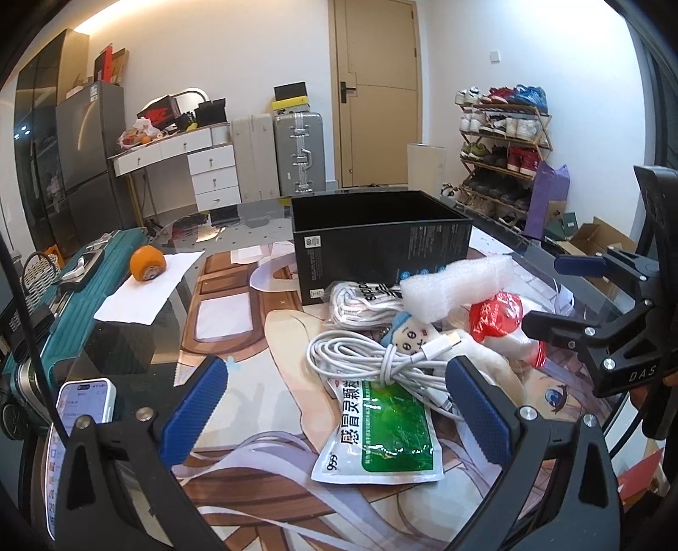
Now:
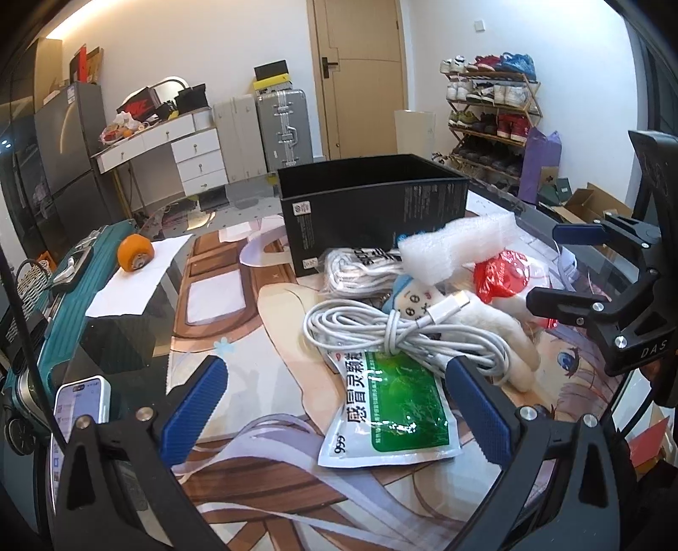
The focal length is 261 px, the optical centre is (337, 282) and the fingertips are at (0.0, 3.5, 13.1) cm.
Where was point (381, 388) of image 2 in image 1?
[374, 414]
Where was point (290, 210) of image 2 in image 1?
[302, 243]
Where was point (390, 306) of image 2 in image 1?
[388, 340]
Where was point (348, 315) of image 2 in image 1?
[349, 345]
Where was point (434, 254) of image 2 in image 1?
[432, 295]
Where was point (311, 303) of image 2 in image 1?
[315, 332]
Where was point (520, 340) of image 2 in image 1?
[508, 378]
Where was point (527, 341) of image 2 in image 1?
[515, 379]
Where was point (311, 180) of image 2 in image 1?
[323, 214]
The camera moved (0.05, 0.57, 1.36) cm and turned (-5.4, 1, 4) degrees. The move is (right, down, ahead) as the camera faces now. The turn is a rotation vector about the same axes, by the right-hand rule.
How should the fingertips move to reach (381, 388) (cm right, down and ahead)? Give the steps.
Match in image 1: (374, 414)
Lens distortion: too large to triangulate
Estimated depth ≈ 13.0 cm
Right of the camera ≈ 2.4 cm
Down from the camera ≈ 5.7 cm
Offset = (right, down, depth) - fingertips = (2.4, 5.7, 13.0) - (0.0, 3.5, 13.1) = (2.4, 2.2, -0.1) cm
Would the fingertips close on that exact spot? no
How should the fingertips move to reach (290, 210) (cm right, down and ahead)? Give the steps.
Match in image 1: (302, 243)
Lens distortion: too large to triangulate
Estimated depth ≈ 19.2 cm
Right of the camera ≈ -3.6 cm
Down from the camera ≈ -5.5 cm
Offset = (right, down, depth) - fingertips = (-3.6, -5.5, 19.2) - (0.0, 3.5, 13.1) = (-3.6, -9.0, 6.1) cm
Would the fingertips close on that exact spot? no
